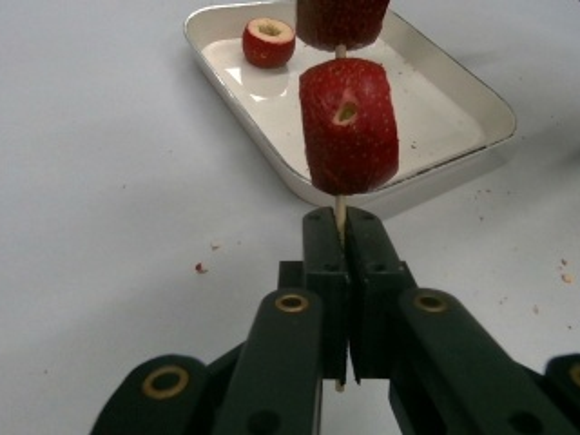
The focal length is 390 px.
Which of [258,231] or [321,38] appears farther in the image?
[258,231]

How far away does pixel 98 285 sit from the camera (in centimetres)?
13.2

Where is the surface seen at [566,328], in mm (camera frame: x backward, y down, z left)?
(-157, 45, -113)

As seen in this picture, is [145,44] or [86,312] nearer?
[86,312]

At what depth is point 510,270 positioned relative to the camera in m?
0.171

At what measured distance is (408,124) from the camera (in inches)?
8.59

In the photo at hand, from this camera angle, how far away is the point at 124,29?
0.226m

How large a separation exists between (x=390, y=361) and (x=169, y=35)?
0.741 feet

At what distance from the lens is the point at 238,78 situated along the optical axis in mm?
213

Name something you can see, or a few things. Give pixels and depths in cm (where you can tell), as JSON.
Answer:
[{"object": "tray", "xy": [466, 100], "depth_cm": 23.8}, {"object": "thin wooden skewer", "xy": [339, 207]}]

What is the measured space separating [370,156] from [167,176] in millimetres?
109

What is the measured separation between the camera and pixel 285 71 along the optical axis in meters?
0.226

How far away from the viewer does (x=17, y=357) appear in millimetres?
115

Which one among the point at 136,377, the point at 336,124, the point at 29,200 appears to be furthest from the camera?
the point at 29,200

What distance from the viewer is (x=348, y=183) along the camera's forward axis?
0.086 metres

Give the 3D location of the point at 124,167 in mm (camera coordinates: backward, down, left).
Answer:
(-165, -21, 69)

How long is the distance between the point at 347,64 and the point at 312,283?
45mm

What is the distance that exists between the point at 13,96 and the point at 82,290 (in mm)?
107
